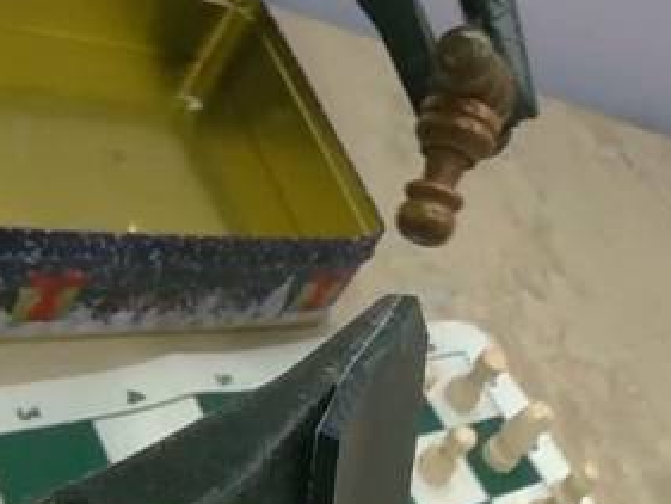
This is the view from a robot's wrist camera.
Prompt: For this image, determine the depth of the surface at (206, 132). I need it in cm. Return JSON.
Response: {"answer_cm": 52.7}

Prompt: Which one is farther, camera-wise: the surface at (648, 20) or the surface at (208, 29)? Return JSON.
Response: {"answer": "surface at (648, 20)"}

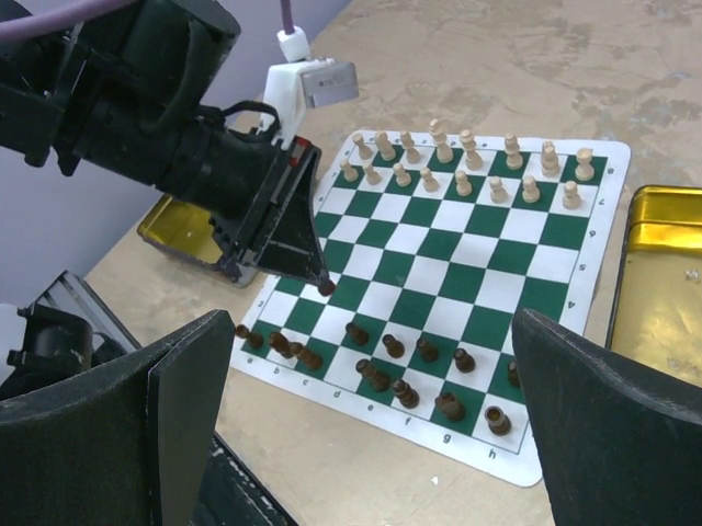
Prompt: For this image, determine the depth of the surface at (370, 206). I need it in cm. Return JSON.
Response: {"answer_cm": 54.4}

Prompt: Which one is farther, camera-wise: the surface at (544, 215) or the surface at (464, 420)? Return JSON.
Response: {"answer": "surface at (544, 215)"}

